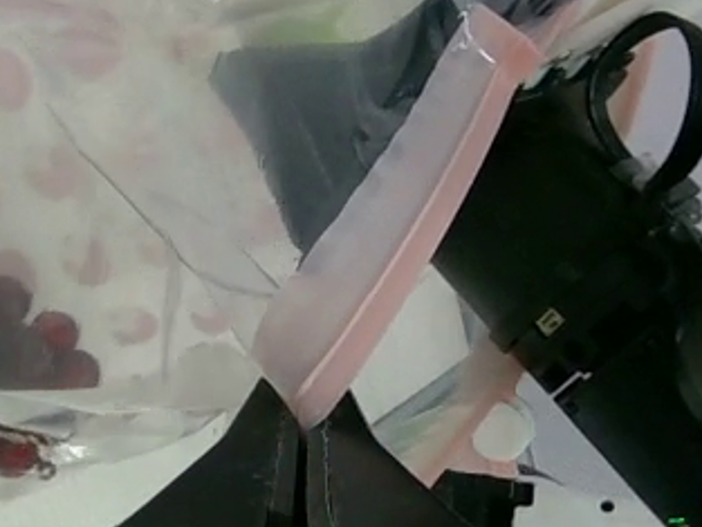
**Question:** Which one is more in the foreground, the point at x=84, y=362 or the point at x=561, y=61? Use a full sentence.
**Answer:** Between the point at x=561, y=61 and the point at x=84, y=362, the nearer to the camera turns out to be the point at x=561, y=61.

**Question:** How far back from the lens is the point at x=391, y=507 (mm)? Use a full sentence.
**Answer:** The depth at the point at x=391, y=507 is 90 mm.

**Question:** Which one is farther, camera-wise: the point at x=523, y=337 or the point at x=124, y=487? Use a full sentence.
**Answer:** In terms of distance to the camera, between the point at x=523, y=337 and the point at x=124, y=487 the larger belongs to the point at x=124, y=487.

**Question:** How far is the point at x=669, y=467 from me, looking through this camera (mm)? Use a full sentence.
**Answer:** The camera is separated from the point at x=669, y=467 by 206 mm.

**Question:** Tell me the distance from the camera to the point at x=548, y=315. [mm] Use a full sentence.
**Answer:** By my estimate, the point at x=548, y=315 is 218 mm from the camera.

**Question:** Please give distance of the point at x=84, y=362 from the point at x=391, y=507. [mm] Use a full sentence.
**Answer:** The point at x=391, y=507 lies at a distance from the point at x=84, y=362 of about 243 mm.

